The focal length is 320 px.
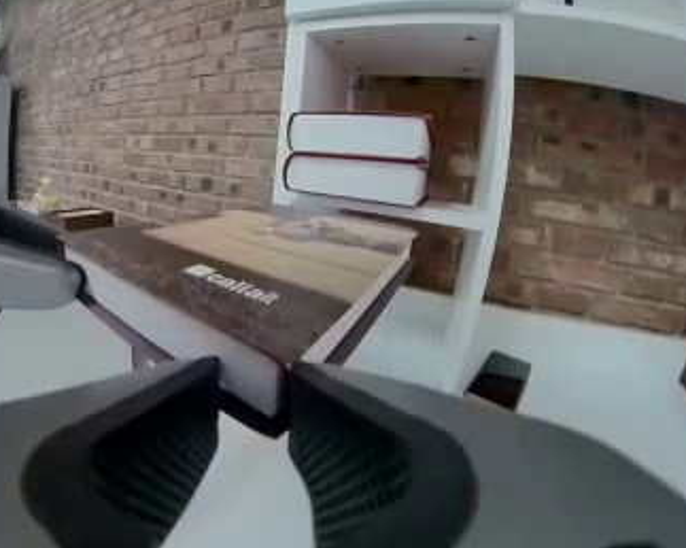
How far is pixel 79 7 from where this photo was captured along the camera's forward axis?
807 millimetres

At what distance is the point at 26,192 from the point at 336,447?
2204 mm

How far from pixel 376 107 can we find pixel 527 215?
38.5 cm

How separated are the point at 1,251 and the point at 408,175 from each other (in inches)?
14.34

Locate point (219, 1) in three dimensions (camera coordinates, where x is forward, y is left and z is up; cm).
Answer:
(66.0, 31.6, 77.5)

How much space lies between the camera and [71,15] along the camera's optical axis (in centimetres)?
83.6

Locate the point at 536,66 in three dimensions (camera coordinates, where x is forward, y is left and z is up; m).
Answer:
(0.452, -0.343, 0.321)

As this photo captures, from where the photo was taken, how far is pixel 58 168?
108.5 cm

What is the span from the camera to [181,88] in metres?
0.777

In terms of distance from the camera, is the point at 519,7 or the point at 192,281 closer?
the point at 192,281

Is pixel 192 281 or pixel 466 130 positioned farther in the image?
pixel 466 130

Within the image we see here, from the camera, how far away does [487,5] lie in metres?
0.292

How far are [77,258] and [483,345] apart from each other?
2.142 feet

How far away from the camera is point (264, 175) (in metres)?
0.773

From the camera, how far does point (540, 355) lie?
60.9 cm

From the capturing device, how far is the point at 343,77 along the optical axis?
517 millimetres

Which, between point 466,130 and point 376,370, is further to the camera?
point 466,130

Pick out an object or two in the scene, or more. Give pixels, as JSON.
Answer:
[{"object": "book", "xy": [277, 264]}]
